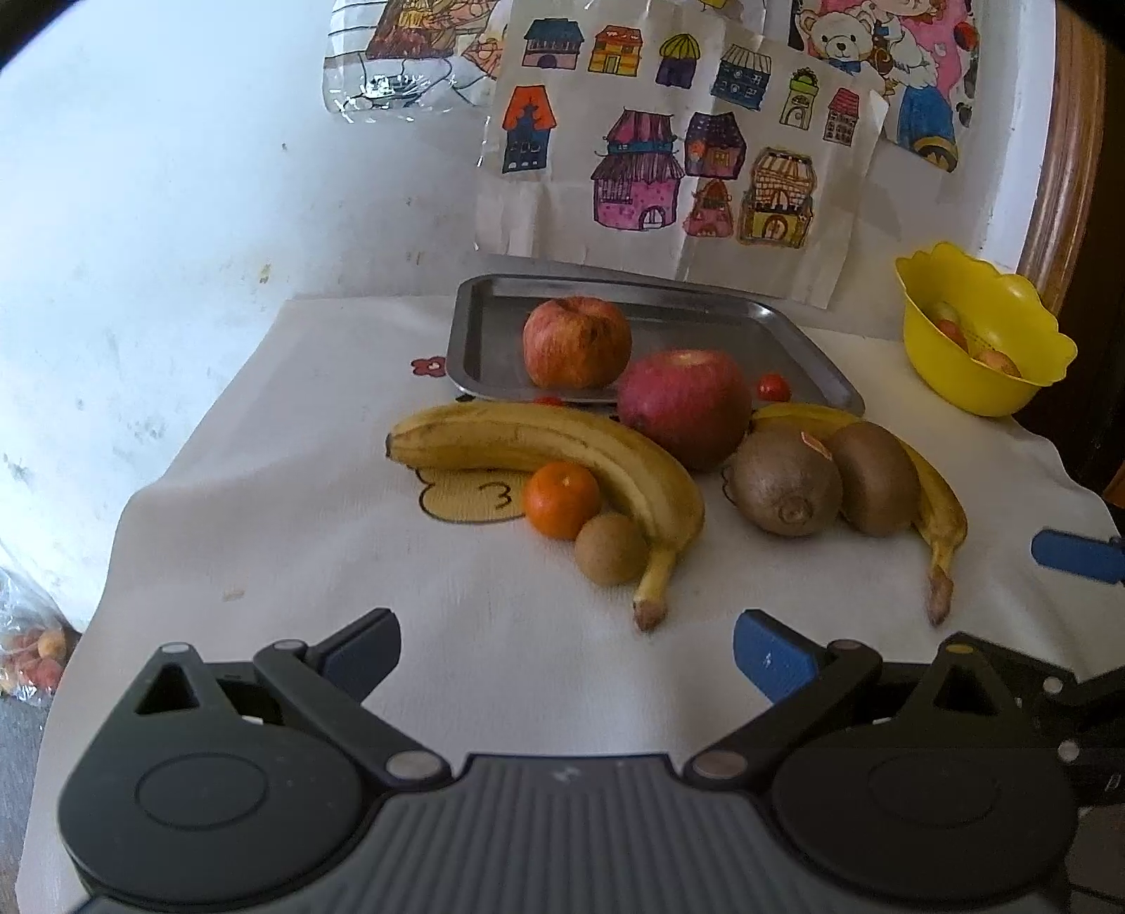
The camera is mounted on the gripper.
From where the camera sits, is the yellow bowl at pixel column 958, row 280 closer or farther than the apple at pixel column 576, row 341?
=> farther
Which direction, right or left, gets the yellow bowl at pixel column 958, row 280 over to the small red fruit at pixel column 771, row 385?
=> left
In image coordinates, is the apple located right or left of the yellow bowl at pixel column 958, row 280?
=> left
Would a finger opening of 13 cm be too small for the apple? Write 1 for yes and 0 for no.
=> 0
